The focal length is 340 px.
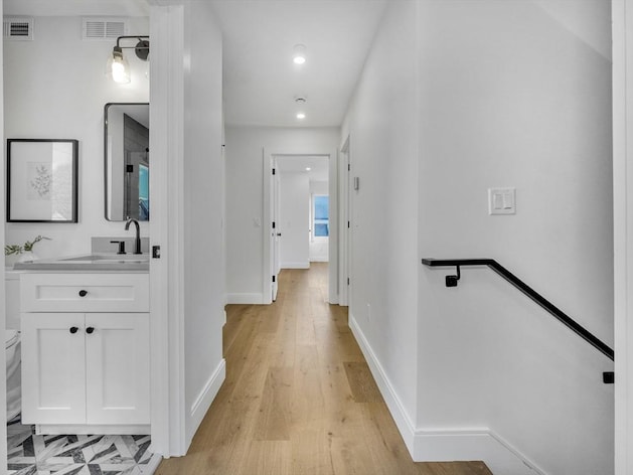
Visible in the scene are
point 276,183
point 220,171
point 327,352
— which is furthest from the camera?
point 276,183

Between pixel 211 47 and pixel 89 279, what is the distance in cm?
147

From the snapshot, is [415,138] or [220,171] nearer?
[415,138]

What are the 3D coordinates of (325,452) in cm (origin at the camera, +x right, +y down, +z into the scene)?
(4, 97, 155)

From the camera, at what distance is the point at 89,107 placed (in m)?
2.19

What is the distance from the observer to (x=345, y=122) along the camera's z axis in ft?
12.7

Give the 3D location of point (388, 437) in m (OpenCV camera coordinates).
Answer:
(0.35, 0.97, 1.66)

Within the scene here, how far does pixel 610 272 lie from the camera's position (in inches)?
59.0

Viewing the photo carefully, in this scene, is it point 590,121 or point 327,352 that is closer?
point 590,121

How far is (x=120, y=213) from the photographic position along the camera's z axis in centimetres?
221

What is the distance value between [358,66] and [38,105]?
89.8 inches

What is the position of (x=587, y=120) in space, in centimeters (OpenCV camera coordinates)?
(116, -50, 147)

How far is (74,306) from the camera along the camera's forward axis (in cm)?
160

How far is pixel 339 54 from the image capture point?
8.59 ft

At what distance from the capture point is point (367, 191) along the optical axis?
264 centimetres

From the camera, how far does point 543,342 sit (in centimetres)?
150

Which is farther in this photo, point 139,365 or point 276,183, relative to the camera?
point 276,183

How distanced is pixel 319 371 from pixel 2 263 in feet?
6.79

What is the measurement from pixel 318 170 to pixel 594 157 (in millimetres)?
7112

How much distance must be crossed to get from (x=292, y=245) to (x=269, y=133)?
4.59 metres

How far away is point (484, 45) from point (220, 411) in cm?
222

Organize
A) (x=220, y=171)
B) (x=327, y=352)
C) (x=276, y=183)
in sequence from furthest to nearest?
(x=276, y=183) → (x=327, y=352) → (x=220, y=171)

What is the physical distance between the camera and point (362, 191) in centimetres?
284
